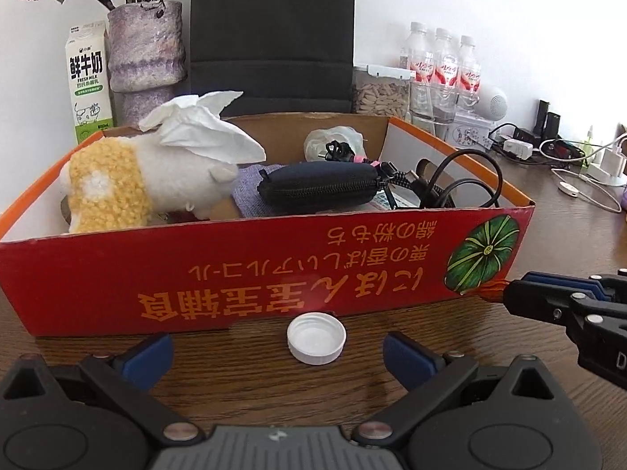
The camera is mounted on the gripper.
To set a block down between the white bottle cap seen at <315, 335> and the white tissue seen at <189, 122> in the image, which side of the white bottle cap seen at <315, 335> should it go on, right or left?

left

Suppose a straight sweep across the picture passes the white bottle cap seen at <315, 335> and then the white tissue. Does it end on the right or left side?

left

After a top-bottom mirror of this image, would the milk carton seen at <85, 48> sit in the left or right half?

left

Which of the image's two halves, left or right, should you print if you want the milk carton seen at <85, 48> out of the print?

right

